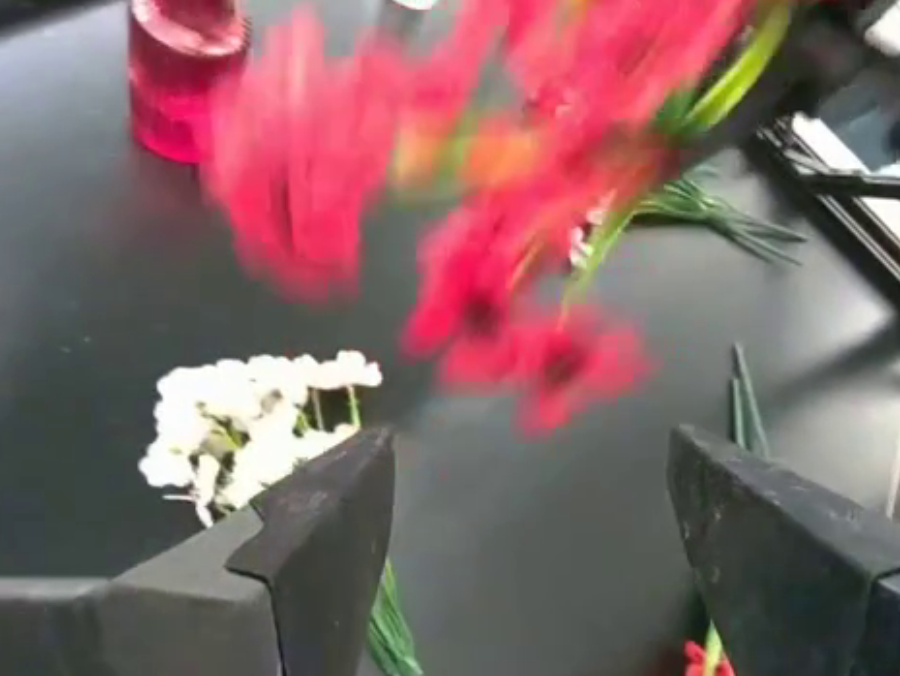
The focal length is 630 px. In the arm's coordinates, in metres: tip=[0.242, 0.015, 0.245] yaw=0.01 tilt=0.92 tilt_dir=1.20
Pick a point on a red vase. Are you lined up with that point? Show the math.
Red vase: pixel (188, 26)
Where the gripper would land if lowered straight down: (284, 601)
Offset right in the picture ≈ -0.102 m
Offset up in the picture ≈ 0.261 m
Picture right, in the arm's axes = (cos(yaw), sin(yaw)) = (cos(0.01), sin(0.01)) = (1.000, 0.010)
Picture up, in the arm's axes = (-sin(yaw), cos(yaw)) = (-0.010, 1.000)
Move = offset right × picture right + offset up × picture up = -0.102 × (1.000, 0.010) + 0.261 × (-0.010, 1.000) = (-0.105, 0.260) m
Target = tip + move = (0.242, 0.015) + (-0.105, 0.260) = (0.137, 0.275) m
Length of the move = √((-0.105)² + 0.260²) = 0.280 m
Lined up (within 0.02 m)? 0.280 ≥ 0.02, so no
